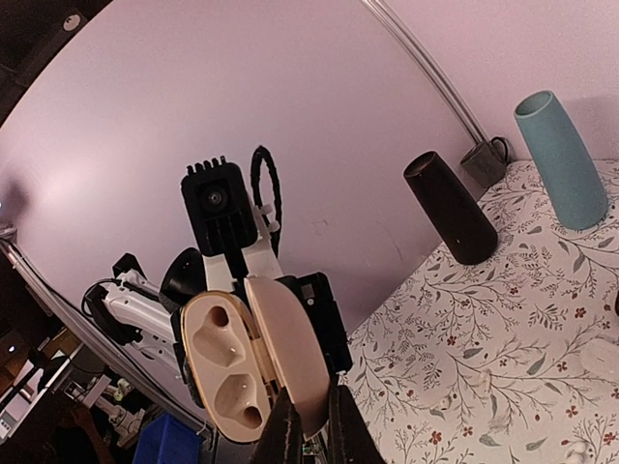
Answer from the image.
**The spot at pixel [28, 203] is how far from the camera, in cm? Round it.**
Close to 57 cm.

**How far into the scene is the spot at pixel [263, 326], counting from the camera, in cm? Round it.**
The depth is 9 cm.

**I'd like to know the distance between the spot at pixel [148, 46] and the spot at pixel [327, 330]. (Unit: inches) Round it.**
The distance is about 28 in.

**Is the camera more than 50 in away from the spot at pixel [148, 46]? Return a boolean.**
false

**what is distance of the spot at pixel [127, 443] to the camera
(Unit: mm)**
It's roughly 1036 mm from the lens.

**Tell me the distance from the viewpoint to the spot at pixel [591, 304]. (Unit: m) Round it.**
The camera is 0.31 m from the spot at pixel [591, 304].

